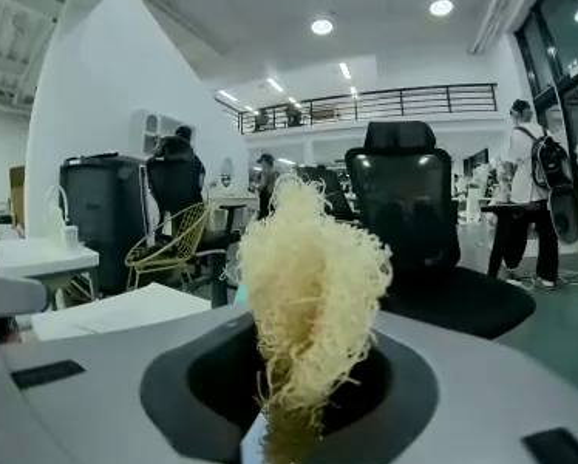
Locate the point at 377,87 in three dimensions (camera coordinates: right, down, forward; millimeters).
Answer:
(2143, -3391, 4608)

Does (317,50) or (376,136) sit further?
(317,50)

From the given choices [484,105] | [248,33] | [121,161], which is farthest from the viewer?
[248,33]

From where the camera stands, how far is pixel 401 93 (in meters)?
4.361

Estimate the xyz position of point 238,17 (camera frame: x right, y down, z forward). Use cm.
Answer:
(-132.6, -509.0, 410.0)

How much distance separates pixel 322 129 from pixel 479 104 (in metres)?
3.773

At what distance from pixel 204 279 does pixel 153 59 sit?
297.0 cm

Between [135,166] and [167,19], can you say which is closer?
[135,166]

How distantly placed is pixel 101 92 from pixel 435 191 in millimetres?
3181

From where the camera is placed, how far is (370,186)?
37.58 inches

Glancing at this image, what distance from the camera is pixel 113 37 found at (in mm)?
1771

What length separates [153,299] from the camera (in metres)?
0.654

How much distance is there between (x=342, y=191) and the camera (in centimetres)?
160.0

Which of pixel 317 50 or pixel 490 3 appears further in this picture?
pixel 317 50

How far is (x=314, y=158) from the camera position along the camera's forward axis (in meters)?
5.669

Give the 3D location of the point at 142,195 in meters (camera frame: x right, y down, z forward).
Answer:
(-1.092, -0.231, 1.578)

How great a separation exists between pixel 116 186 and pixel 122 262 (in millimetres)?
517

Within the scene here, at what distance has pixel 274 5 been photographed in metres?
3.688

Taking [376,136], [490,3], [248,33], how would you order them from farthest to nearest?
[248,33] > [490,3] > [376,136]

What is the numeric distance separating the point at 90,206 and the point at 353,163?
1647 millimetres

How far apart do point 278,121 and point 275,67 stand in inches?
60.81

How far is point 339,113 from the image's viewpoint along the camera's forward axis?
5.165 meters

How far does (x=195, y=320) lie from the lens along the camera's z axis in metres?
0.082
